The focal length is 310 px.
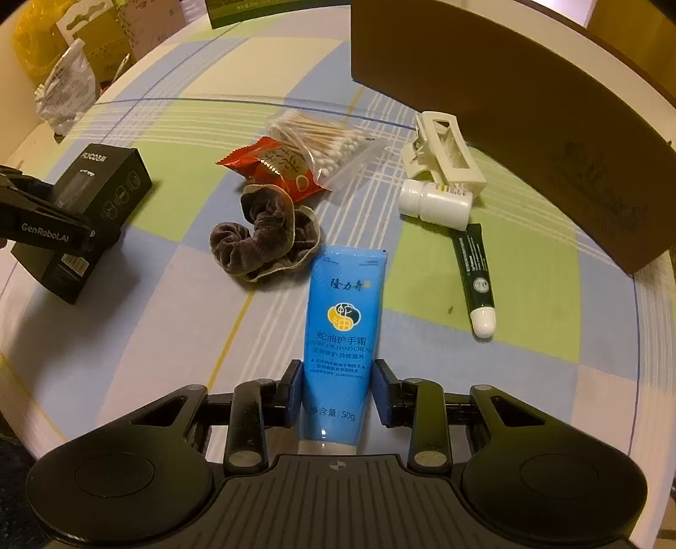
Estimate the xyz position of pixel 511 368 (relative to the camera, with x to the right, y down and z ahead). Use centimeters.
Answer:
(10.6, 4.6, 16.9)

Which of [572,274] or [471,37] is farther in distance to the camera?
[572,274]

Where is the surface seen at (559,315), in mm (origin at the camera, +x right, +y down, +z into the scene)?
(155, 16, 181)

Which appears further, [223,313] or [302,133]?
[302,133]

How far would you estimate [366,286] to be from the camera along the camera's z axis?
0.155 meters

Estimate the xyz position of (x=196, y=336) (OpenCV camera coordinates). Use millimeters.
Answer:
(-87, 27, 181)

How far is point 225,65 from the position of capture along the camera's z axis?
31.4 cm

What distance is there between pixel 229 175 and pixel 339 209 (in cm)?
9.8

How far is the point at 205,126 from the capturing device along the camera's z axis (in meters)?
0.264

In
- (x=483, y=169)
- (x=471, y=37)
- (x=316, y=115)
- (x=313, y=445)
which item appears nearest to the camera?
(x=313, y=445)

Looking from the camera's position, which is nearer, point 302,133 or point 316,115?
point 302,133

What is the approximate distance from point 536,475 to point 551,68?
0.229 meters

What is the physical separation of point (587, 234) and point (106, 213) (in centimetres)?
39.8

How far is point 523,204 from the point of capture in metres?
0.219

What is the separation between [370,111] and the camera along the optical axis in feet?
0.860

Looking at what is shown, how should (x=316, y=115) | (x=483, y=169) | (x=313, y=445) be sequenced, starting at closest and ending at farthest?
(x=313, y=445) < (x=483, y=169) < (x=316, y=115)

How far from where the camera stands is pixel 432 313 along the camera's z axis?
0.609ft

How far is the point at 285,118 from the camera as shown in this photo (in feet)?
0.755

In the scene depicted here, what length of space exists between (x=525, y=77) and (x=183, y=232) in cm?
27.5

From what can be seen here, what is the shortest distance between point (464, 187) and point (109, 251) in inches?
10.90

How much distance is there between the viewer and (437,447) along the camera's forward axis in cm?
6.1

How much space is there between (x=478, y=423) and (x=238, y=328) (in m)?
0.146

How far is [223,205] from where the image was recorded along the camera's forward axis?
22.2 centimetres
